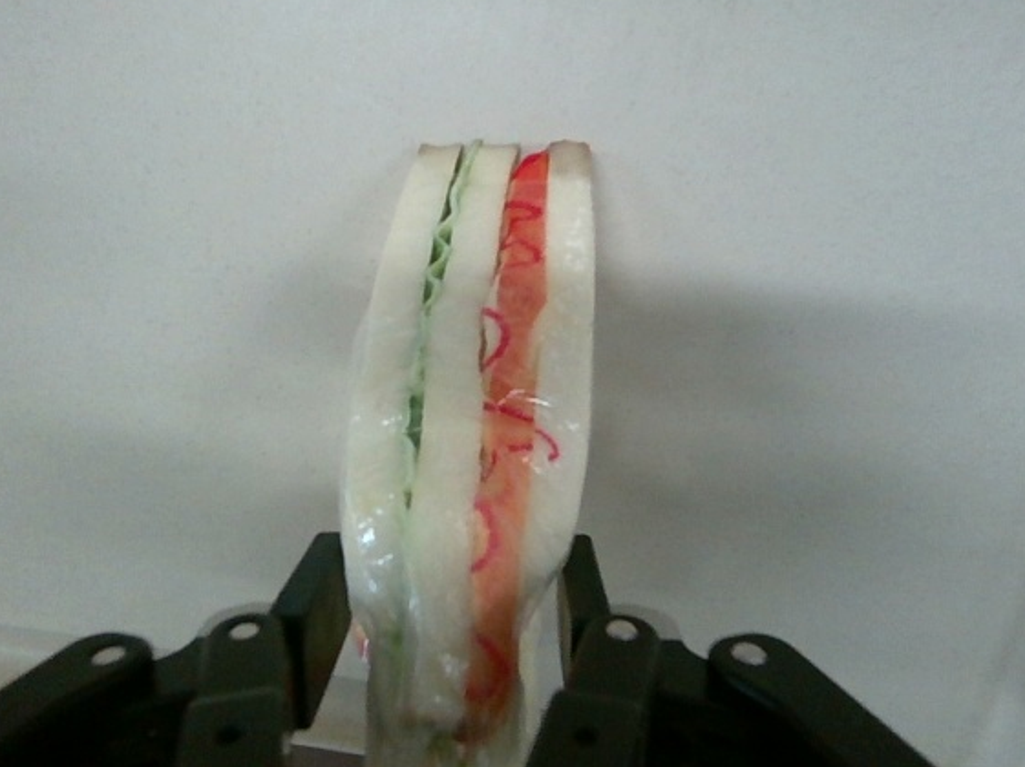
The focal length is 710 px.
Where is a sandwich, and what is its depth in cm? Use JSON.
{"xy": [477, 422], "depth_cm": 13.7}
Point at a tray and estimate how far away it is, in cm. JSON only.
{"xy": [139, 258], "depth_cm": 20.3}
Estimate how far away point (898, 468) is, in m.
0.211
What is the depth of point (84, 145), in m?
0.195
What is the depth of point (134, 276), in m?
0.204
